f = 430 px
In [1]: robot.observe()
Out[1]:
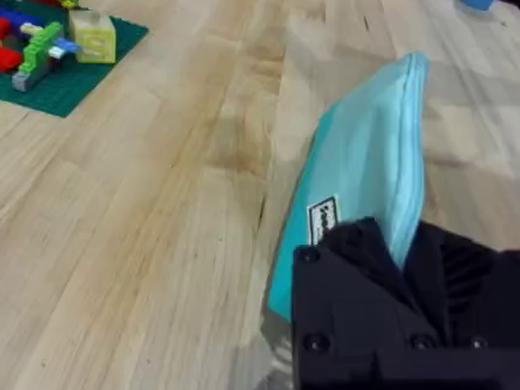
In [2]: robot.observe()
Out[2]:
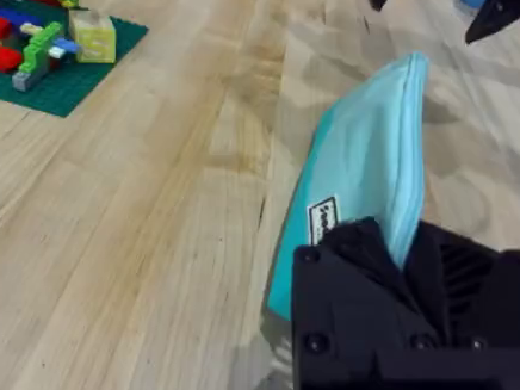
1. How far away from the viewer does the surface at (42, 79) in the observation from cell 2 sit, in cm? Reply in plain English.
Depth: 33.6 cm.
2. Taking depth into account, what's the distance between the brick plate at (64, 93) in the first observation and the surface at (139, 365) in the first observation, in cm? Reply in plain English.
Around 21.8 cm, point to point.
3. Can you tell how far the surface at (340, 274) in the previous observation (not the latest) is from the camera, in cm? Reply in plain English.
14.6 cm.
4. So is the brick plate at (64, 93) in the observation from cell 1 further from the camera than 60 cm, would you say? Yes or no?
no
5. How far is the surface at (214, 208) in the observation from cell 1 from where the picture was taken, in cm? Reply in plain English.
It's 28.3 cm away.
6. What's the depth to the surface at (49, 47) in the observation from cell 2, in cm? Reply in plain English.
Close to 32.8 cm.
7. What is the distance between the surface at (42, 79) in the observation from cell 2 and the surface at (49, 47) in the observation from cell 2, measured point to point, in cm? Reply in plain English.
Roughly 2.5 cm.
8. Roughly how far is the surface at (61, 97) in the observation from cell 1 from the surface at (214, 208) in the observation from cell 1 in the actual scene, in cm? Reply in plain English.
~14.8 cm
